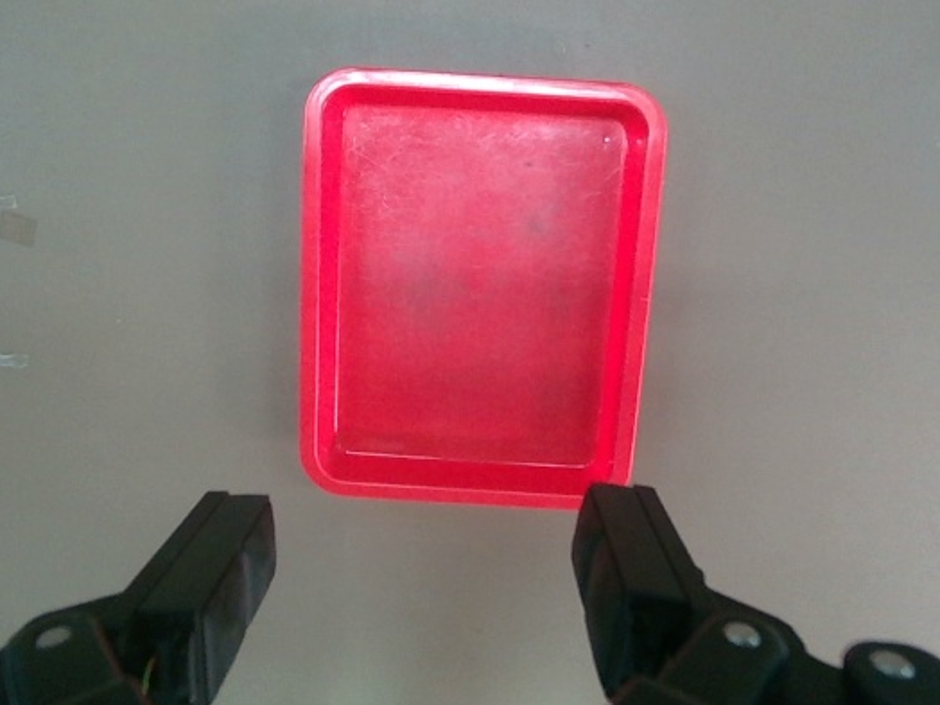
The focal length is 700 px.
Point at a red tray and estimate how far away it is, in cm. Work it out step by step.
Location: (479, 208)
Opposite edges: (463, 500), (488, 77)
Size in the image = sqrt((488 - 463)**2 + (500 - 77)**2) = 424 px
Physical size ~ 32.8 cm
Distance from the camera = focal length * physical size / size in the image = 700 * 32.8 / 424 = 54.2 cm
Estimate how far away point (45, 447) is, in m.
0.584
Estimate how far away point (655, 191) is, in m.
0.508
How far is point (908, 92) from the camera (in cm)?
51.7
